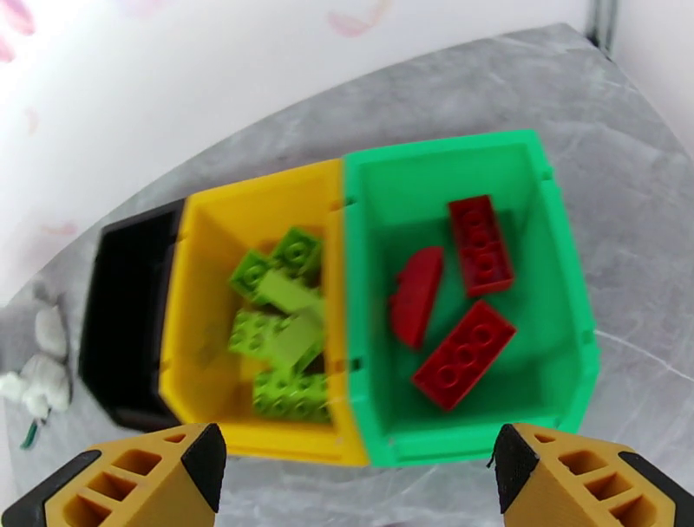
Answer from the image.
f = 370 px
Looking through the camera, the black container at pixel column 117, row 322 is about 277 millimetres away.
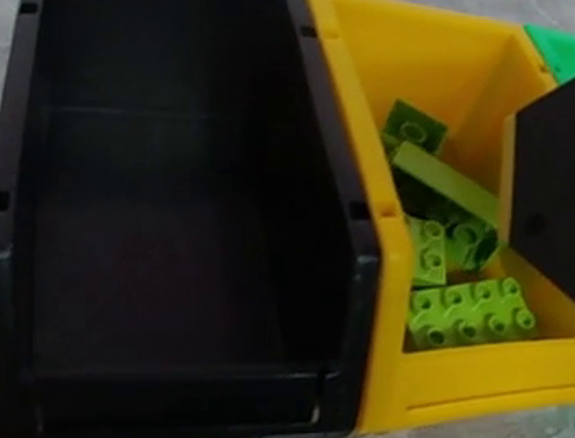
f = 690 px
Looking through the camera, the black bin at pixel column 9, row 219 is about 182 millimetres away.
